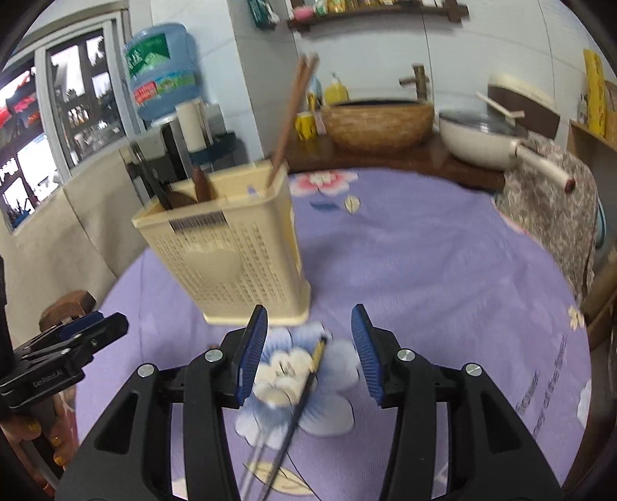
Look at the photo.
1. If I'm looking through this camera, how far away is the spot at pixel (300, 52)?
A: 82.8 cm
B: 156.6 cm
A: 82.8 cm
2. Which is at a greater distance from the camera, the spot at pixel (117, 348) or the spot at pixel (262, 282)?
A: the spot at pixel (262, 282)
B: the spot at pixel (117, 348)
B: the spot at pixel (117, 348)
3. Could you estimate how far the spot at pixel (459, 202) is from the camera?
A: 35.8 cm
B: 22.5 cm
A: 35.8 cm
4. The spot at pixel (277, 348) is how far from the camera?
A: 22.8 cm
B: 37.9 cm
A: 22.8 cm
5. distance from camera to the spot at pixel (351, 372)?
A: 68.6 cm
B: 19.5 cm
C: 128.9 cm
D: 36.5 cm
B: 19.5 cm
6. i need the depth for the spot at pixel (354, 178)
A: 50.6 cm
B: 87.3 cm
A: 50.6 cm
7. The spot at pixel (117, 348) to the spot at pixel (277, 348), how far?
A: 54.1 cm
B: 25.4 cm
B: 25.4 cm
